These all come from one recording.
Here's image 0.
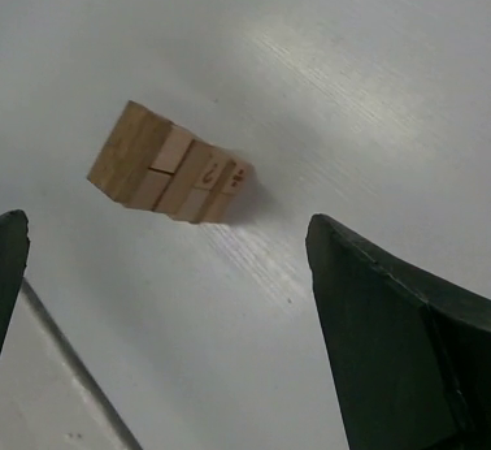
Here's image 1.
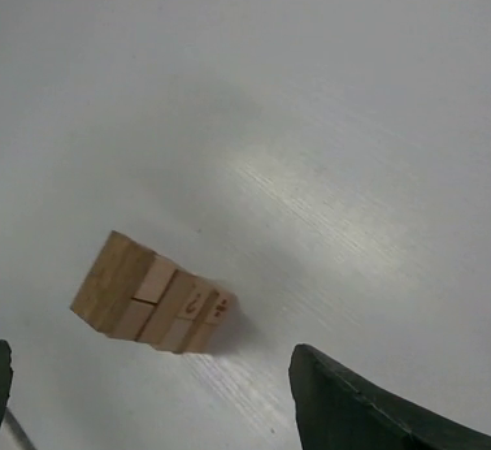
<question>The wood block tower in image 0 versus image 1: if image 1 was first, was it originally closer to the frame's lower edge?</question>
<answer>yes</answer>
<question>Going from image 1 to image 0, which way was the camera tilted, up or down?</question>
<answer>down</answer>
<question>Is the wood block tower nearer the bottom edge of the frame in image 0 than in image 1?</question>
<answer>no</answer>
